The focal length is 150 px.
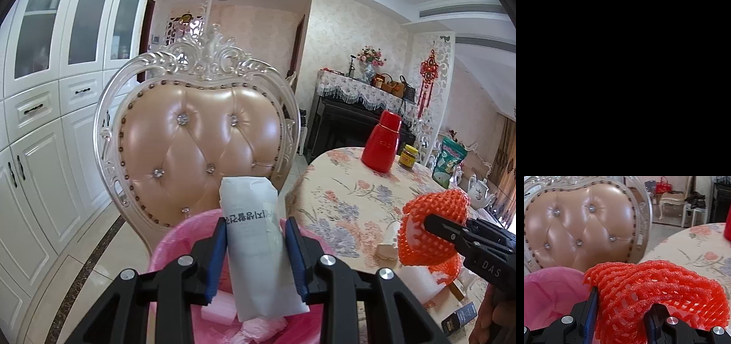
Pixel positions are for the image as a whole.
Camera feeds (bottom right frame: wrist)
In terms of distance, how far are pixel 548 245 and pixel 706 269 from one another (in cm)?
52.6

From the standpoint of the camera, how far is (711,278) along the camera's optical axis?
14.49 inches

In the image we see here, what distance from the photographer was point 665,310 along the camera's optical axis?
79 mm

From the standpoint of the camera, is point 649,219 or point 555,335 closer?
point 555,335

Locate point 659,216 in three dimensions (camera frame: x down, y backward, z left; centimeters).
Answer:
(-83.7, -287.4, -63.4)

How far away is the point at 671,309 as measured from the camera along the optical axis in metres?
0.087

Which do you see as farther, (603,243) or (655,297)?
(603,243)

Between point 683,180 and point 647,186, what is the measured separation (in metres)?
0.950

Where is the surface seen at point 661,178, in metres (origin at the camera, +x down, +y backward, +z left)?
(-2.048, -3.430, -0.889)

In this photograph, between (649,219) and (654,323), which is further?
(649,219)

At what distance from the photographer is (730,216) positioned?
0.508 meters

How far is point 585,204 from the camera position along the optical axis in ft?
1.564

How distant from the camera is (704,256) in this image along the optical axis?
0.451 metres

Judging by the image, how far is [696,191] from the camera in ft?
7.350

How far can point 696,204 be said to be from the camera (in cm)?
205.1

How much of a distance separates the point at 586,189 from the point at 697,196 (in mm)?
2148

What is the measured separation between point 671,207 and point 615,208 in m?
2.644

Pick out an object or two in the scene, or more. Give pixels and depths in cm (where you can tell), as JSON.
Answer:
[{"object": "red foam fruit net", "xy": [658, 285]}, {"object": "bin", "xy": [538, 301], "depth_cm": 36.7}]
